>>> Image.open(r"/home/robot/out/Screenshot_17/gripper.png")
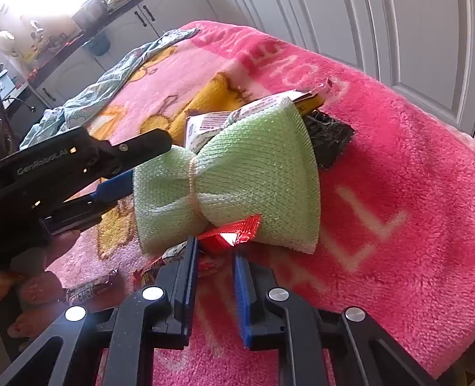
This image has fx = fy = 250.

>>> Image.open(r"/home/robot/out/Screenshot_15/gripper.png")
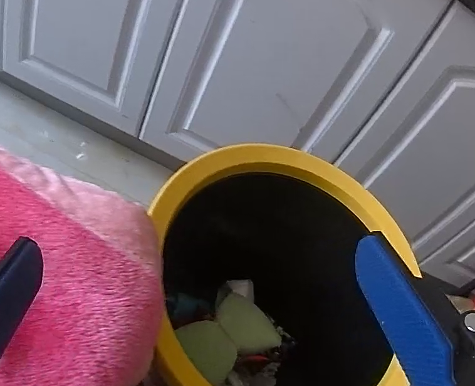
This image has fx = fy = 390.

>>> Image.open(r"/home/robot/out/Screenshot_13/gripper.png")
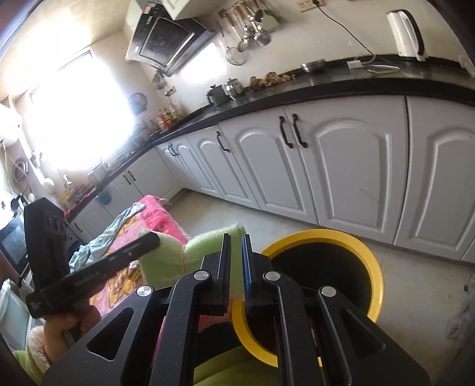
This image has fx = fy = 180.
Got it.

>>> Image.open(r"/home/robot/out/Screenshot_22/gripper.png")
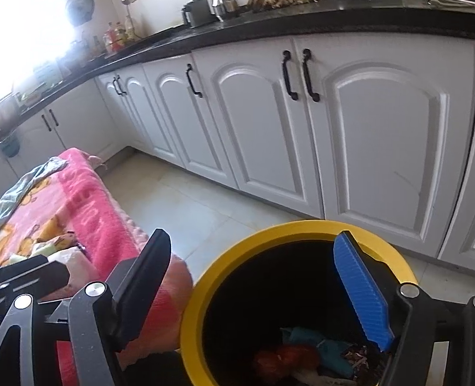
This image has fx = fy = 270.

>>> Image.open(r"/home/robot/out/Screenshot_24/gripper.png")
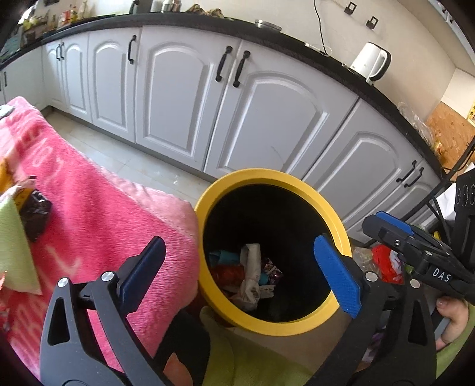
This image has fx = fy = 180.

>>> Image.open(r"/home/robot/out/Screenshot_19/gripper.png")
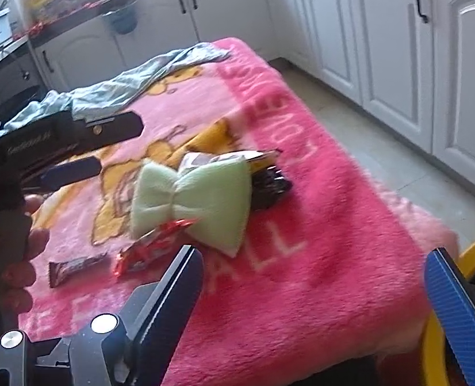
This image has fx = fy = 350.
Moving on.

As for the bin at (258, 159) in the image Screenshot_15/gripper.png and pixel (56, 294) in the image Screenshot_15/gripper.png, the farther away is the bin at (258, 159) in the image Screenshot_15/gripper.png.
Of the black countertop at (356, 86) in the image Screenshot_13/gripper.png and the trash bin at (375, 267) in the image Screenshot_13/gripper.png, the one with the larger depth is the black countertop.
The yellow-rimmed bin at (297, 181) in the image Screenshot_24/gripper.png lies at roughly thirty-four centimetres from the camera.
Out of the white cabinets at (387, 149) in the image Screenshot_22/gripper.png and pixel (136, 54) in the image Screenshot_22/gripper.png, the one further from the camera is pixel (136, 54) in the image Screenshot_22/gripper.png.
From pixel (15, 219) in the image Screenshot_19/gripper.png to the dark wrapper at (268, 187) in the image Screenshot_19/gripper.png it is twenty-four centimetres.
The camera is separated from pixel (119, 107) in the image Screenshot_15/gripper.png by eighty centimetres.
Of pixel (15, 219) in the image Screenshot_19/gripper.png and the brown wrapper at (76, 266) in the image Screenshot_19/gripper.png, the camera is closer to pixel (15, 219) in the image Screenshot_19/gripper.png.
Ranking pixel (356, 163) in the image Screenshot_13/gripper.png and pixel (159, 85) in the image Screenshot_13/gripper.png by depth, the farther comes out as pixel (159, 85) in the image Screenshot_13/gripper.png.
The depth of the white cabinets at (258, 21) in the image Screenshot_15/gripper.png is fifty-nine centimetres.
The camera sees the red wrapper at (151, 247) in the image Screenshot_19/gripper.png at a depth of thirty-two centimetres.
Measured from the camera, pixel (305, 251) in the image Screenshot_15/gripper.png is forty-four centimetres away.
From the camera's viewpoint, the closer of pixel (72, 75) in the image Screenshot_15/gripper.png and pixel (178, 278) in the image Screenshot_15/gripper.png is pixel (178, 278) in the image Screenshot_15/gripper.png.
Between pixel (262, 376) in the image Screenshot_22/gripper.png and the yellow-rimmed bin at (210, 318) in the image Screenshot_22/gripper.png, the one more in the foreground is the yellow-rimmed bin at (210, 318) in the image Screenshot_22/gripper.png.
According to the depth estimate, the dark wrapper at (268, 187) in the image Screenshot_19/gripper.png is thirty-five centimetres from the camera.
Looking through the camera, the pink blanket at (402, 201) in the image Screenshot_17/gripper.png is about thirteen centimetres away.
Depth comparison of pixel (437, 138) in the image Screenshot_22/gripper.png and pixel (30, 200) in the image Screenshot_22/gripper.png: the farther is pixel (30, 200) in the image Screenshot_22/gripper.png.
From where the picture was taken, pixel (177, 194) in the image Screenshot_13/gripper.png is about two hundred three centimetres away.
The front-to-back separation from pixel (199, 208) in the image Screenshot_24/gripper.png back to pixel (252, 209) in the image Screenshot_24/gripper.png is thirteen centimetres.
